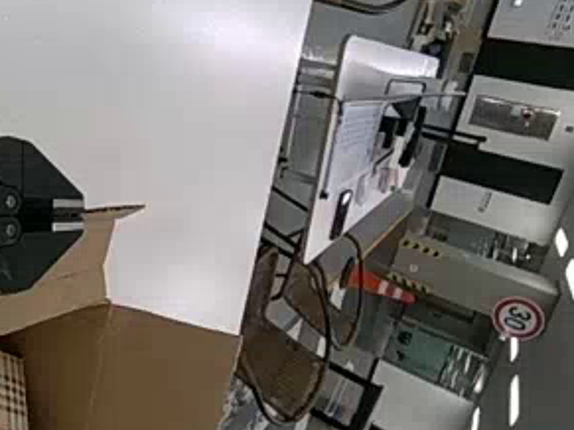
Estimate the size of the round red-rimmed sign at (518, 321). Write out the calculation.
Real size ~ 42.0 cm
Opposite edges: (518, 298), (518, 338)
Apparent size = 338 - 298 = 40 px
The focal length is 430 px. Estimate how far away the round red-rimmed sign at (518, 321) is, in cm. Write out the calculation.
Depth = focal length * real size / apparent size = 430 * 42.0 / 40 = 451.5 cm
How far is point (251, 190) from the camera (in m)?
0.54
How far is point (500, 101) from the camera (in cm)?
886.6
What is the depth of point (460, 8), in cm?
461.5
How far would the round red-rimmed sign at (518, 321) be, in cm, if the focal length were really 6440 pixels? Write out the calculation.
Depth = focal length * real size / apparent size = 6440 * 42.0 / 40 = 6762.0 cm
